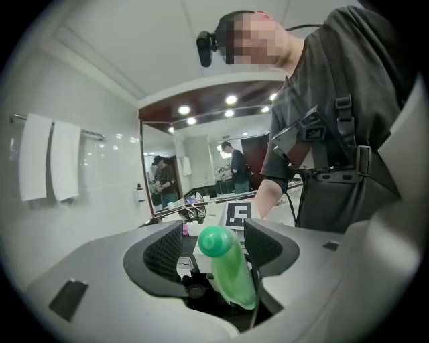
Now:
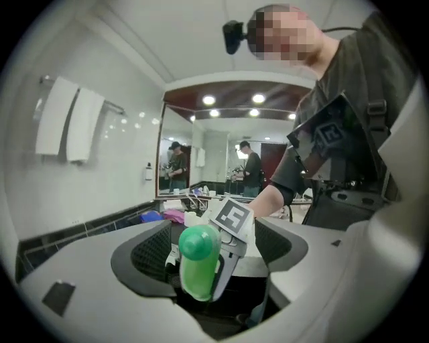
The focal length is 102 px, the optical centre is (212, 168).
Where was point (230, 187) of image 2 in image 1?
[221, 188]
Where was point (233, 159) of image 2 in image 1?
[217, 160]
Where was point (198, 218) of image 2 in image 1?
[201, 226]
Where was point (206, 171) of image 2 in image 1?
[194, 177]
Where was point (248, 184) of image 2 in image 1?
[237, 181]
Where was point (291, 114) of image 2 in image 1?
[264, 108]
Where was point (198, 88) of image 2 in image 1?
[171, 100]
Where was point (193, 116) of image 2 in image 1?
[171, 128]
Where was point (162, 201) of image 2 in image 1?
[160, 219]
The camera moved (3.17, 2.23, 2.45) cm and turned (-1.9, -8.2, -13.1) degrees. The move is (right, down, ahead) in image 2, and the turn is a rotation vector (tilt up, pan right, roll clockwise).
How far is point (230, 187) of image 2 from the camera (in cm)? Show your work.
Same point in image 1: (221, 188)
Lens distortion: small
With the camera's turn undone = (221, 188) rotated by (1.9, 8.2, 13.1) degrees = (231, 188)
Parallax in x = 231 - 230 = 1 px, too small to triangulate
Estimated depth: about 238.2 cm
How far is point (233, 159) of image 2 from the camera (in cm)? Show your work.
Same point in image 1: (217, 160)
Lens distortion: small
With the camera's turn undone = (217, 160) rotated by (1.9, 8.2, 13.1) degrees = (234, 159)
Parallax in x = 234 - 233 = 1 px, too small to triangulate
Estimated depth: about 245.5 cm
